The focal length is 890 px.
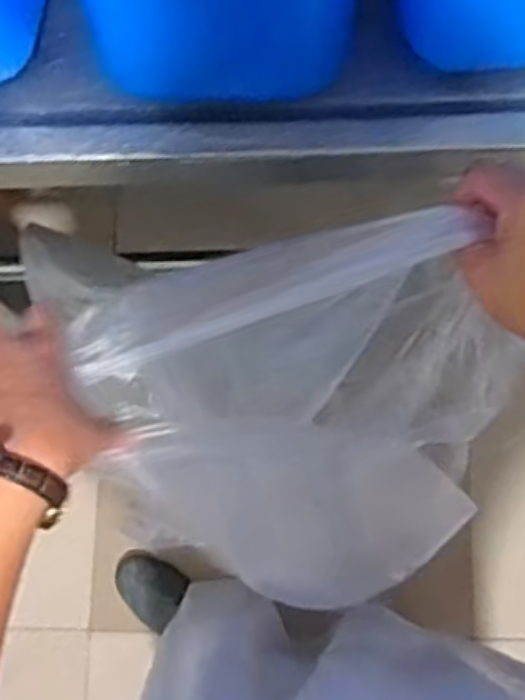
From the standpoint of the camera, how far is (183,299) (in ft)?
1.721

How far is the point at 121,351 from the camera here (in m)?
0.519

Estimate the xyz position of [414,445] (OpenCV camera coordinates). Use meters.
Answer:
(0.100, 0.063, 0.581)

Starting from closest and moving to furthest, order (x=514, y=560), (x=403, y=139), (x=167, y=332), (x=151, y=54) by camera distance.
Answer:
(x=167, y=332) → (x=151, y=54) → (x=403, y=139) → (x=514, y=560)

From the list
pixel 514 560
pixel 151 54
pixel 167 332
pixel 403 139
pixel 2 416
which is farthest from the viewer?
pixel 514 560

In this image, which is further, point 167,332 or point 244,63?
point 244,63

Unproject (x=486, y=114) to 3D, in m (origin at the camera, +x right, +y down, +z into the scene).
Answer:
(0.161, -0.169, 0.640)

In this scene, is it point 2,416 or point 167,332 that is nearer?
point 2,416

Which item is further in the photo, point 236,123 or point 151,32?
point 236,123

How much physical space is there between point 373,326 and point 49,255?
0.423 m

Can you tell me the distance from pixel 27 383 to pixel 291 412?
0.190m

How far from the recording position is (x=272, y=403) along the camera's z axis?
575mm

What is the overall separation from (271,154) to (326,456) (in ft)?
0.723

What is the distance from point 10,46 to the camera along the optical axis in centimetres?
61.4

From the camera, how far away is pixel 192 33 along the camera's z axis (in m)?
0.556

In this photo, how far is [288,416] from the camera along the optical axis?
0.577 meters

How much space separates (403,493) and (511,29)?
0.994 ft

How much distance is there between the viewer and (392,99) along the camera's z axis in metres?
0.643

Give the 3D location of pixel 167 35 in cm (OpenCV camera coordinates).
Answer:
(-5.9, -19.4, 55.8)

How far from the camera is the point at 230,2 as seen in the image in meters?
0.520

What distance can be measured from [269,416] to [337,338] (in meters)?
0.066

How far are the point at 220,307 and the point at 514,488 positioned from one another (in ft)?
3.341

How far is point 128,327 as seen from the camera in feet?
1.704
